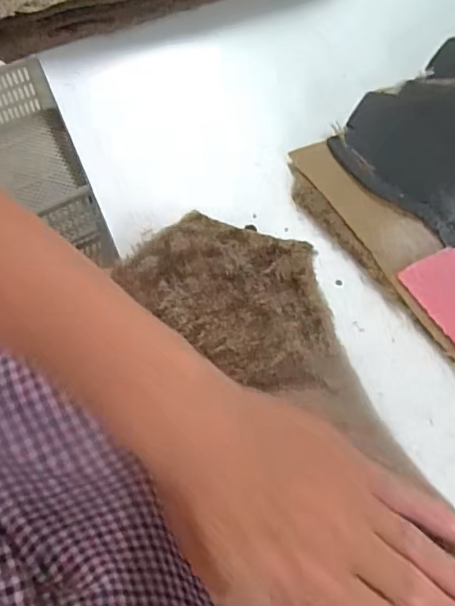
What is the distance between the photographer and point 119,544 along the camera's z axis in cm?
44.3

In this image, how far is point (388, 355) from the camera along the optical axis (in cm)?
34.4

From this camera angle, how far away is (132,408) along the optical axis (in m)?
0.27

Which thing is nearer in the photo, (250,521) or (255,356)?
(250,521)

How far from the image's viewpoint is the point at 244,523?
258mm

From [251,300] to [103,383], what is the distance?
0.10 metres

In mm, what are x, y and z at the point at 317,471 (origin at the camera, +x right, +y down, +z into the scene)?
(40, 74, 276)

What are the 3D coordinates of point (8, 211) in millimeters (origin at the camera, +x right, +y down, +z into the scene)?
(-123, -52, 281)

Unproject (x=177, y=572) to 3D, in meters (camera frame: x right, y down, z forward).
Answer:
(-0.040, 0.187, 0.433)

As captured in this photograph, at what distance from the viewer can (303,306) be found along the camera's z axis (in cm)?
32.5

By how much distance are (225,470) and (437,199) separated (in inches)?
8.26

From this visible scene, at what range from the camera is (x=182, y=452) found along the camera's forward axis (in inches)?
10.32

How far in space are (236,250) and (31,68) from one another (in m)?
1.02

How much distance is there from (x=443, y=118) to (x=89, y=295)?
0.839ft

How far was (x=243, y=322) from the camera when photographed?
32.6 cm

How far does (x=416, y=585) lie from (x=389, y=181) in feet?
0.71

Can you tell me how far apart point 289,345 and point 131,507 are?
197 millimetres

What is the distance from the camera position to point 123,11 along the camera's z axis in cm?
40.4

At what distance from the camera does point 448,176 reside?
340 millimetres
